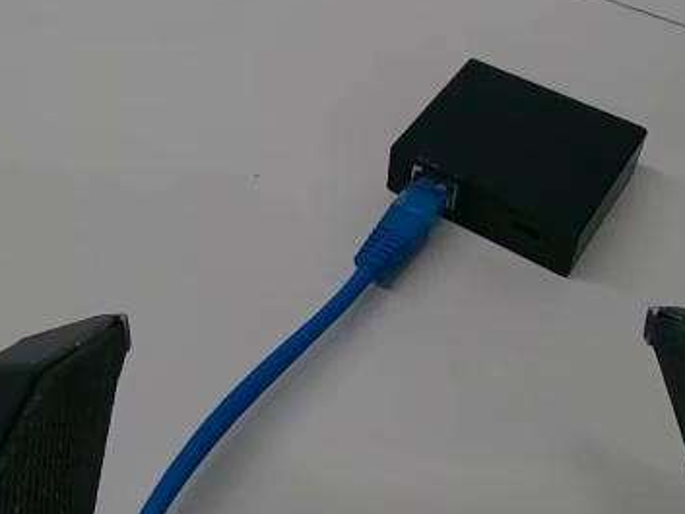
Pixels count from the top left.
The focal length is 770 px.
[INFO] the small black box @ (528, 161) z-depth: 192 millimeters.
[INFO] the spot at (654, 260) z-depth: 194 millimeters.
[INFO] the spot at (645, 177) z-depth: 212 millimeters.
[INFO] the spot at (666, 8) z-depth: 266 millimeters.
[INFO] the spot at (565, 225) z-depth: 180 millimeters.
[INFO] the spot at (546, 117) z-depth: 201 millimeters.
